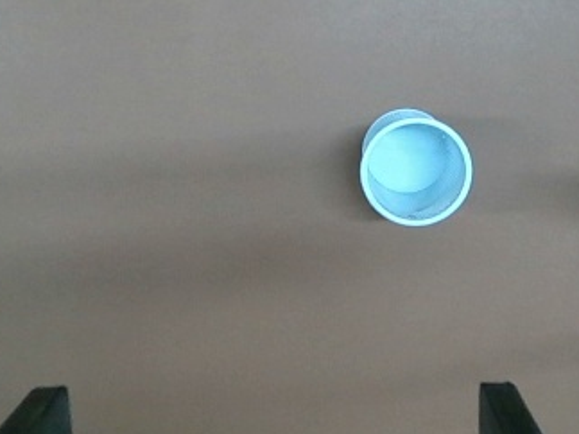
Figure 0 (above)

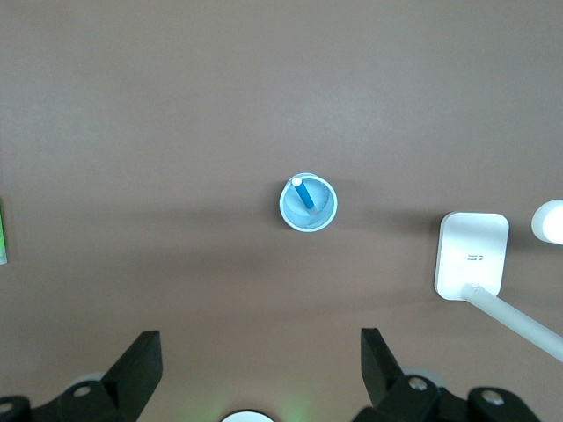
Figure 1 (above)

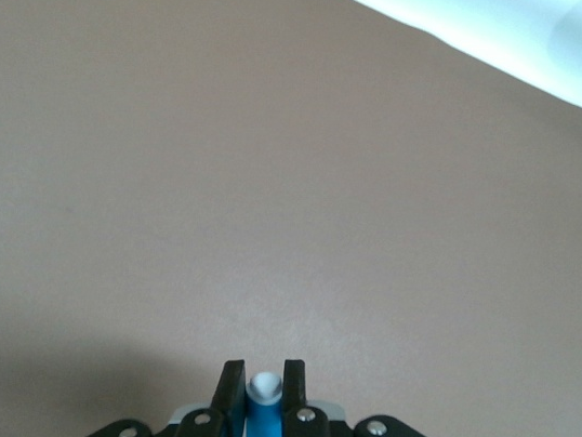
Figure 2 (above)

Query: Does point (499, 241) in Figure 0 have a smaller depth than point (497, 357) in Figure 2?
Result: no
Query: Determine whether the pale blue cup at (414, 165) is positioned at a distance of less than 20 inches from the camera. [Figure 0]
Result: no
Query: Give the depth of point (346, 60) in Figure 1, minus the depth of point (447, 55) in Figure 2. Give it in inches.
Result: 6 inches
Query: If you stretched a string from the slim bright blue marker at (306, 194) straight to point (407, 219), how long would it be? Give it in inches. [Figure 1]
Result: 8 inches
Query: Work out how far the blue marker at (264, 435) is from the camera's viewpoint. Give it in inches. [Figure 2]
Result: 6 inches
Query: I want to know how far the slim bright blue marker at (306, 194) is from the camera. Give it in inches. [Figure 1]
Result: 23 inches
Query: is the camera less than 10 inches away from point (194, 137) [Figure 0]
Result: no
